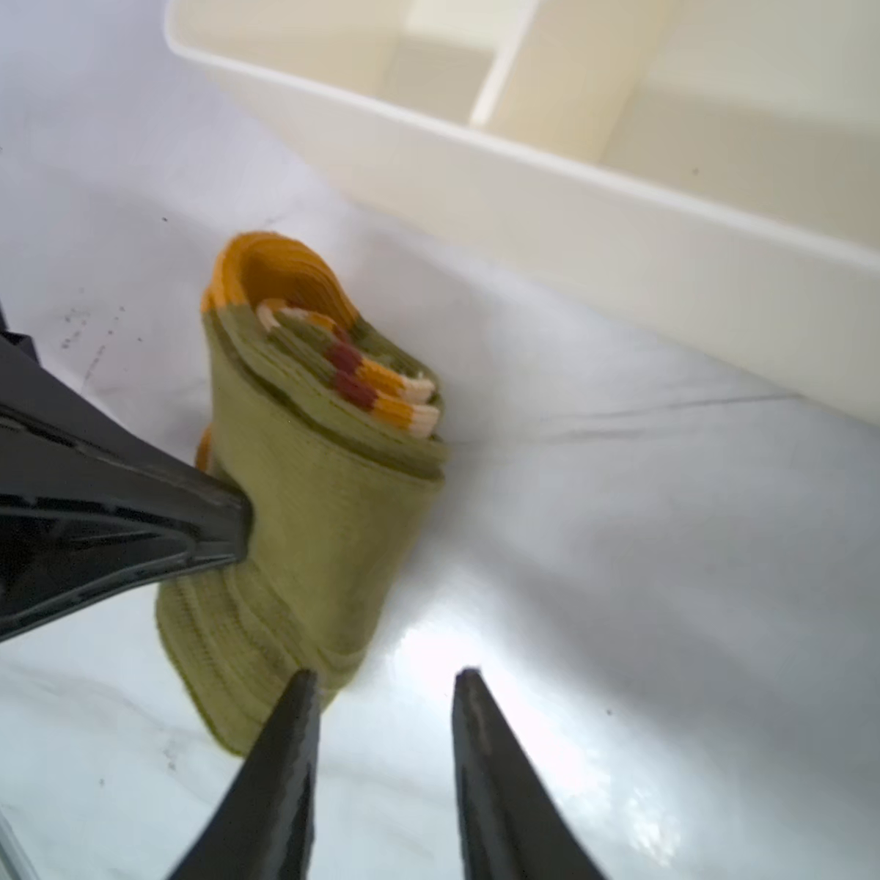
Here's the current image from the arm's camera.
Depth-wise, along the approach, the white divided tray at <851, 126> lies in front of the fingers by 5.2 cm.
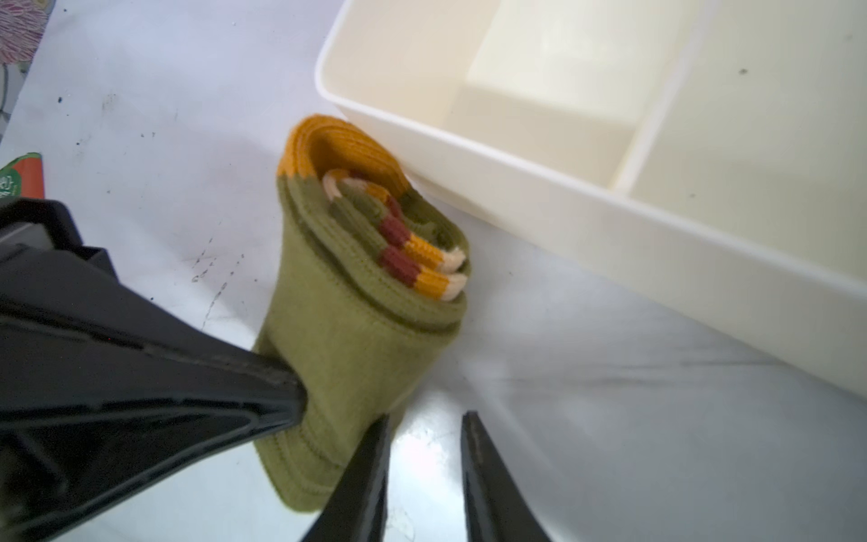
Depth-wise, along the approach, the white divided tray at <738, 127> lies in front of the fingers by 3.9 cm.
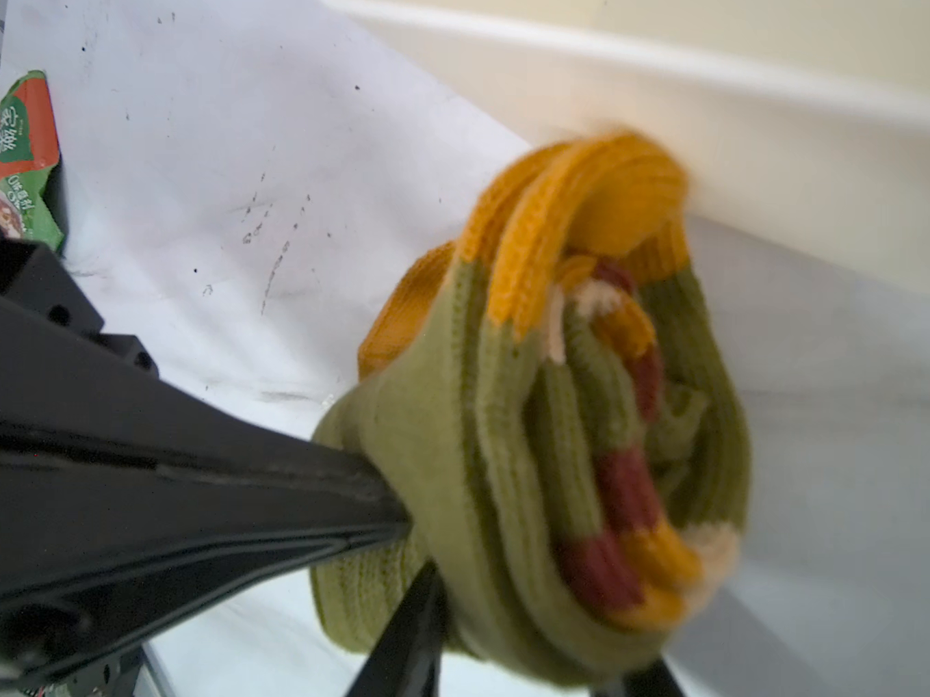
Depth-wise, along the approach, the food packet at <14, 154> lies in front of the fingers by 24.3 cm.
